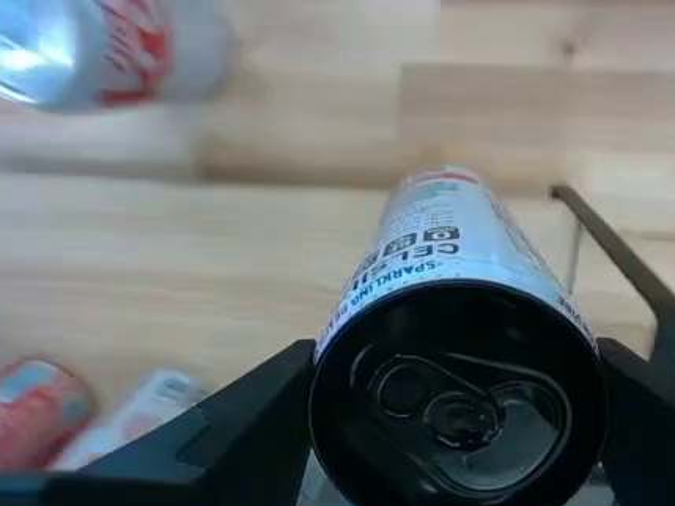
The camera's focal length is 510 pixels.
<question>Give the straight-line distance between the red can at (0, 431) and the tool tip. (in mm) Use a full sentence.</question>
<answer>The red can at (0, 431) sits 303 millimeters from the gripper's fingertips.</answer>
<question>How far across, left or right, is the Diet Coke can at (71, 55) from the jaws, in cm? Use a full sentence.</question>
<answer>Measured sideways from the fingers, the position of the Diet Coke can at (71, 55) is 13.7 centimeters to the left.</answer>
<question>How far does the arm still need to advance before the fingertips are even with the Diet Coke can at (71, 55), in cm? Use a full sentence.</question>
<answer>Counting only the direction the gripper points, the Diet Coke can at (71, 55) is ahead of the jaw tips by 11.2 centimeters.</answer>
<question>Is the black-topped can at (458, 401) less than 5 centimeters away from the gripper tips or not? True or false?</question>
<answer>true</answer>
